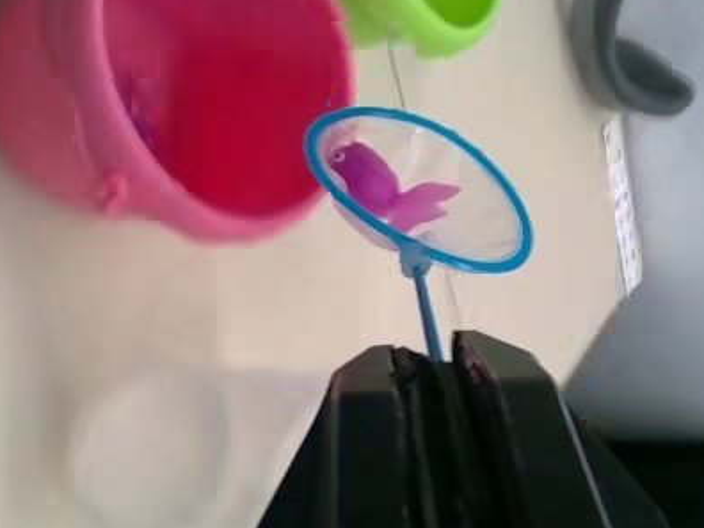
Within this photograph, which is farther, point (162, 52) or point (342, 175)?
point (162, 52)

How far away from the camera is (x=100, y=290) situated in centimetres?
26.3

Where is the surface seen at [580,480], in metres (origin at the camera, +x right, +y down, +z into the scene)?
(0.021, 0.020, 0.061)

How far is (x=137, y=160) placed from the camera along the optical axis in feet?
0.634

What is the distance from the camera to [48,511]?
242 millimetres

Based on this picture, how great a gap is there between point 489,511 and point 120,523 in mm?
234

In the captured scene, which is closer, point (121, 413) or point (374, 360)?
point (374, 360)

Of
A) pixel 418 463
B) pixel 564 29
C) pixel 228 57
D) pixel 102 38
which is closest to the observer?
pixel 418 463

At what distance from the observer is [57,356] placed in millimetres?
250

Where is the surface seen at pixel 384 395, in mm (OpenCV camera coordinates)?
(3, 14, 71)

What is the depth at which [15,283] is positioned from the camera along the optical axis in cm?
24.0

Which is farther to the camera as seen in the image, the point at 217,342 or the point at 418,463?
the point at 217,342

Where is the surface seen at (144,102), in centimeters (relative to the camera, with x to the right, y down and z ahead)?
(-7.7, -6.0, 26.5)

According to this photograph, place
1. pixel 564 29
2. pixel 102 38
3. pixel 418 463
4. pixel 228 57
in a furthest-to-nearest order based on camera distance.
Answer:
1. pixel 564 29
2. pixel 228 57
3. pixel 102 38
4. pixel 418 463

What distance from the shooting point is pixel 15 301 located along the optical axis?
0.787 ft

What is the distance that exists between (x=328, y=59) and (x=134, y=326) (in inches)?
4.91

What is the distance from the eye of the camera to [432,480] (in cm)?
6.5

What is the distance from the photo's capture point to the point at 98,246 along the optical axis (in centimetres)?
26.3

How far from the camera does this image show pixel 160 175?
0.196 meters

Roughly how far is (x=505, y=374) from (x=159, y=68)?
0.229 meters

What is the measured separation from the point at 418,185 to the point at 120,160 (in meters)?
0.083

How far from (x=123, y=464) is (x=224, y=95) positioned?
0.476ft

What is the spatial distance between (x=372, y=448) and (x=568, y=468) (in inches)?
0.71
